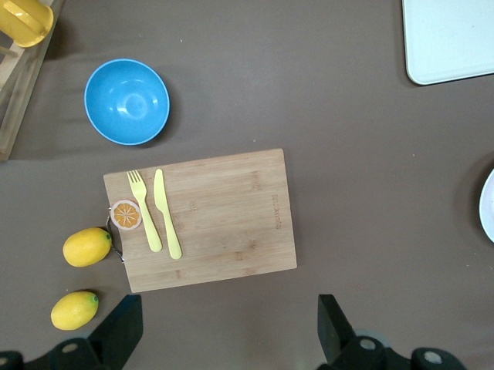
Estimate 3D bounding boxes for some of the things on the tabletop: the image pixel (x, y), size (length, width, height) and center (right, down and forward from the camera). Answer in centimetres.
1. blue bowl: [126, 102]; [13.3, 13.0, 4.6]; [-19.8, -13.9, 51.2] cm
2. yellow lemon: [86, 247]; [7.8, 6.0, 5.4]; [-28.4, 10.8, 54.6] cm

